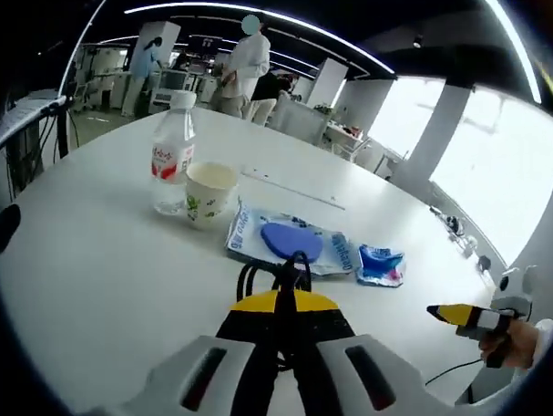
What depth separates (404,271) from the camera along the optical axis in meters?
0.355

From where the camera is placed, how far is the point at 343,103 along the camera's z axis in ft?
17.458

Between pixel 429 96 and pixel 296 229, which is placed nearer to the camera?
pixel 296 229

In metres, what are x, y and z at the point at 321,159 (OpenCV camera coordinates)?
(0.201, -0.221, 0.834)

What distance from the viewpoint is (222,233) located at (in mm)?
283

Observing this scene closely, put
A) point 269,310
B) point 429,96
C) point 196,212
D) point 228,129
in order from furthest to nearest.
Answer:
point 429,96
point 228,129
point 196,212
point 269,310

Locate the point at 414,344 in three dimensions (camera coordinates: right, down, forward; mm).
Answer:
(238, 241, 203)

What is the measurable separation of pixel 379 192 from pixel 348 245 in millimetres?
620

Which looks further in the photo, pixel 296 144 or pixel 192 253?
pixel 296 144

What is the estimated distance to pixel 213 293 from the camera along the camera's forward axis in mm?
201

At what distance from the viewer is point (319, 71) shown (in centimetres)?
448.5

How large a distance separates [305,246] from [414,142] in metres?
3.358

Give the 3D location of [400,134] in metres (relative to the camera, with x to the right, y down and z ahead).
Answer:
(2.306, -1.376, 2.860)

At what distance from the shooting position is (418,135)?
7.914 feet

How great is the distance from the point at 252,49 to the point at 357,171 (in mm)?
1247

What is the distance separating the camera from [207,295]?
0.195m

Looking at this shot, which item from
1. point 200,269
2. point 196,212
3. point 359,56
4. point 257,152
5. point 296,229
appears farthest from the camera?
point 359,56

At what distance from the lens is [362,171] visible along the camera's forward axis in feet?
3.266

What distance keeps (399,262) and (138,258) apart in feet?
1.522

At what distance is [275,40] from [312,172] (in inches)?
228.43

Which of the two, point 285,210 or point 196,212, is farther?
point 285,210

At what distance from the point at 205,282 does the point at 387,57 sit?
4880mm

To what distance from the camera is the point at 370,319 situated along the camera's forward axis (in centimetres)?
23.6
